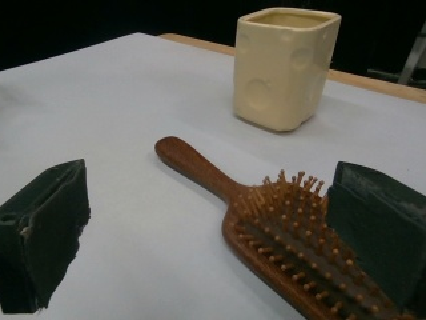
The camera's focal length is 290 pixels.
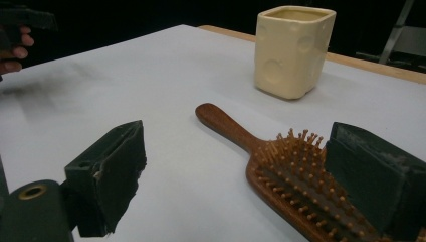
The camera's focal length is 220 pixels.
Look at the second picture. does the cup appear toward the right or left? right
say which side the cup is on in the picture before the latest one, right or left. right
